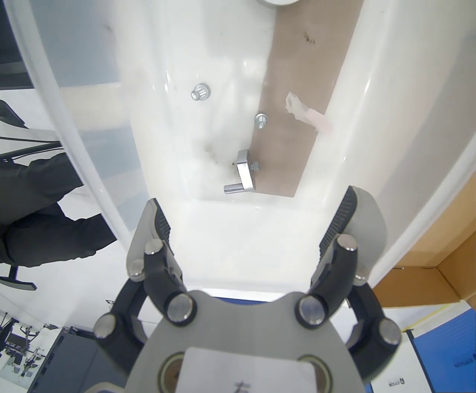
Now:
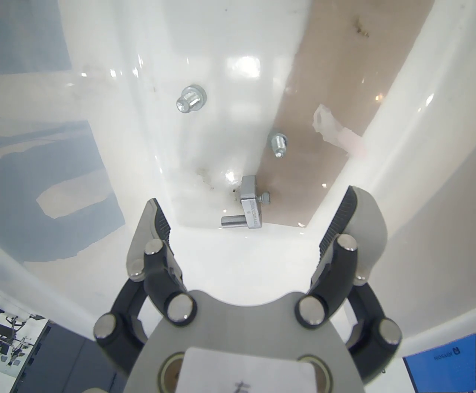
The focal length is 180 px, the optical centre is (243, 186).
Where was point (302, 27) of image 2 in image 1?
[270, 41]
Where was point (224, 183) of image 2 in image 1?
[225, 157]
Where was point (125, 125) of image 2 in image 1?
[154, 114]
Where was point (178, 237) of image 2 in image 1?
[192, 210]
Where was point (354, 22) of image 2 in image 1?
[304, 34]
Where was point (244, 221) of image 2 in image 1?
[242, 188]
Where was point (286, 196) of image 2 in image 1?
[274, 167]
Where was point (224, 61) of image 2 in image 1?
[221, 66]
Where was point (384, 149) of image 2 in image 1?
[344, 124]
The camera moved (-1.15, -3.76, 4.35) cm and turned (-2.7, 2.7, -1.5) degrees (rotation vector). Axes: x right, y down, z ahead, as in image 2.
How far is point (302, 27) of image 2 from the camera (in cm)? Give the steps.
Match in image 1: (270, 41)
Lens distortion: too large to triangulate
Depth by eye ≈ 8.4 cm
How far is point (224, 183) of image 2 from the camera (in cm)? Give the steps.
Match in image 1: (225, 157)
Lens distortion: small
Corrected for the turn = (225, 157) rotated by (2.7, -2.7, 1.5) degrees = (217, 147)
Shift in y = 147 - 183 = -36 px
Pixels from centre = 147 - 186 = -39 px
Depth = (focal length · move down - pixels from centre · move ahead) / shift = (180 · (-3.76) - (-39) · 4.35) / (-36) = (-676.8 - (-169.65)) / (-36) = -507.15 / (-36) = 14.1 cm
